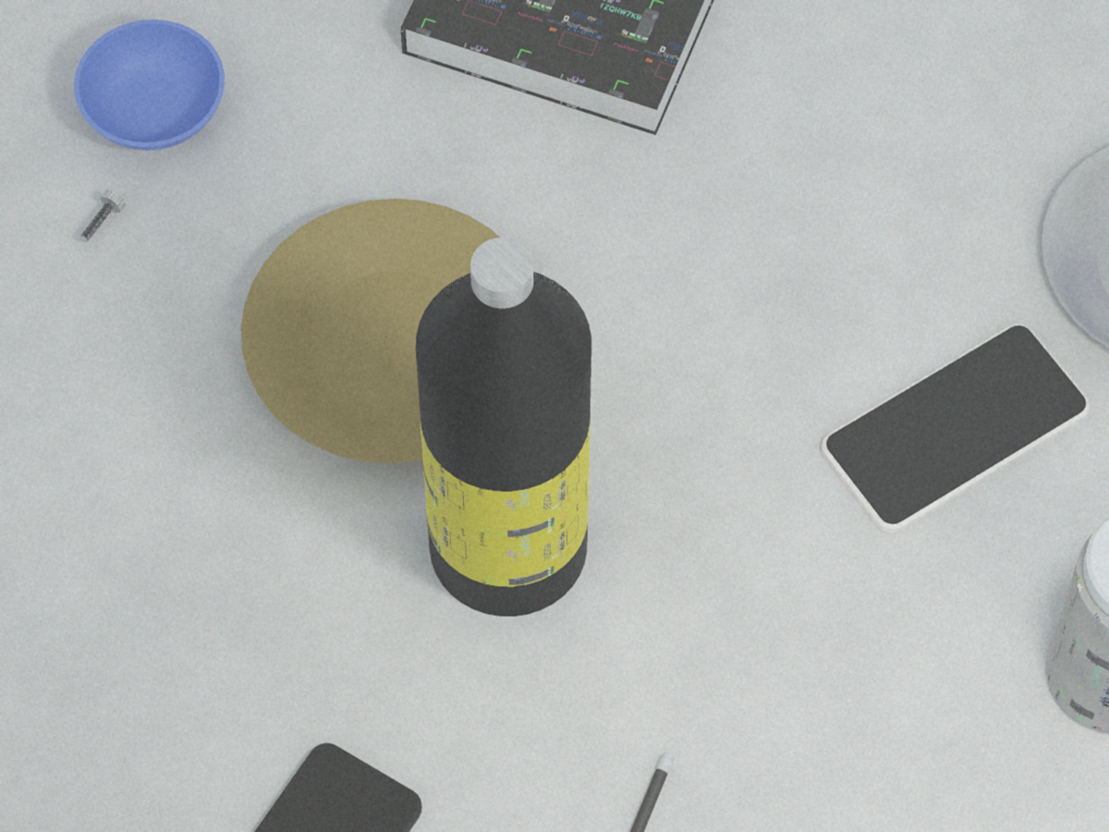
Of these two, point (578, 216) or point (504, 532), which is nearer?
point (504, 532)

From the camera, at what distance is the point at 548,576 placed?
6.365ft

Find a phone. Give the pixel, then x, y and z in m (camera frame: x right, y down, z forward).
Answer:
(955,427), at (0.225, 0.006, 2.018)

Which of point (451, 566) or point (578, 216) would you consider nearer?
point (451, 566)

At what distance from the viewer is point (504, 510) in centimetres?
185.4

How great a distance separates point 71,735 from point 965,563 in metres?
0.499

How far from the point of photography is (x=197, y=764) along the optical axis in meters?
1.932

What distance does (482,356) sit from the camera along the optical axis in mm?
1746

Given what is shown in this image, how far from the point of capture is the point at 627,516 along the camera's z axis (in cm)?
200.1

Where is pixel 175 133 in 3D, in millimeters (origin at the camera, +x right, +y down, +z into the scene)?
(-223, -166, 2110)

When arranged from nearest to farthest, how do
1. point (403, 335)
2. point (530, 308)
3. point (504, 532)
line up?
point (530, 308) → point (504, 532) → point (403, 335)

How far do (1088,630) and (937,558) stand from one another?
0.511ft

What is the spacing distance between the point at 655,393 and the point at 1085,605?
31.3 cm

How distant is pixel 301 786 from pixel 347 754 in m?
0.030

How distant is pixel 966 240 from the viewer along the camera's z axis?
6.835 feet

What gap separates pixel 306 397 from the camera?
2024mm

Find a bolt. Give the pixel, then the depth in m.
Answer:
(109, 206), 2.082 m

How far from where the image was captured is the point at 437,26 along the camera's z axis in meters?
2.117

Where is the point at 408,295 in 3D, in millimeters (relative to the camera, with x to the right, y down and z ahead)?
(-84, -69, 2061)
